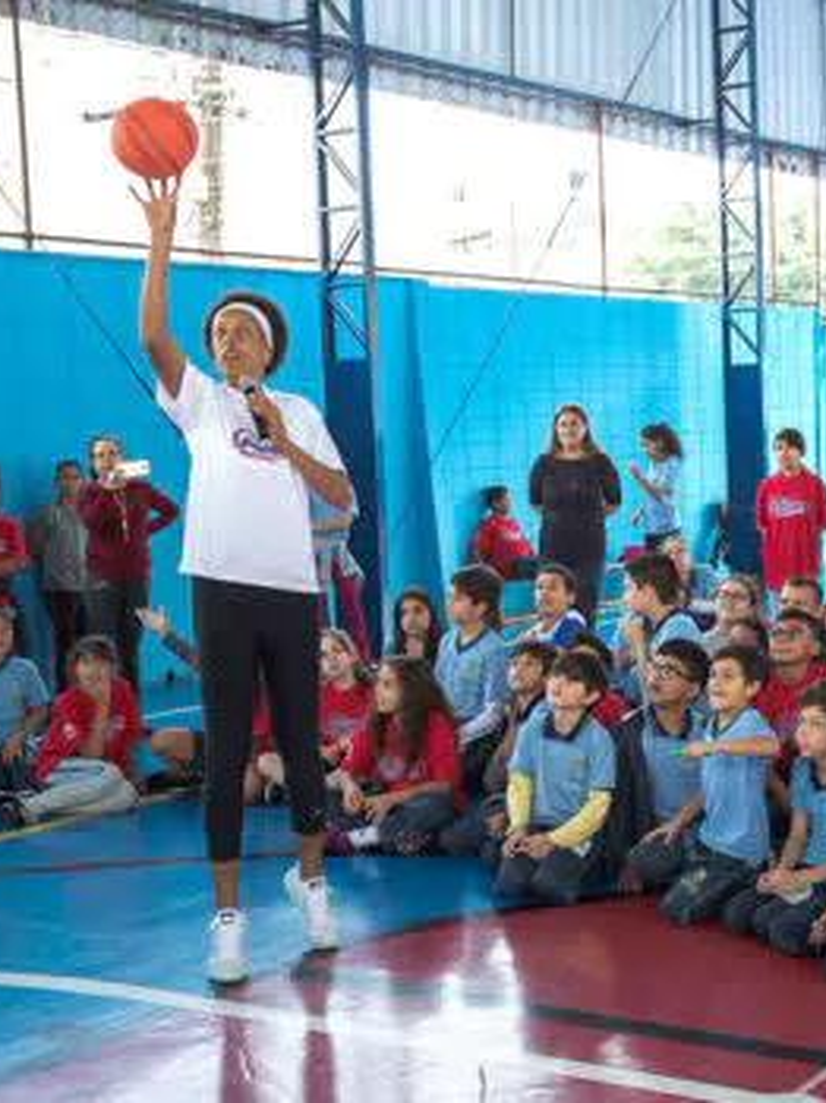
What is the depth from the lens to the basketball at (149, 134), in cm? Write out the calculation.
Edges: (110, 139), (199, 139)
True span parallel to the image plane ≈ 22.1 cm
Span in pixels = 199 − 110 = 89 px
Focal length ≈ 1620 px
Depth = focal length × true span / span in pixels = 1620 × 22.1 / 89 = 402.3 cm
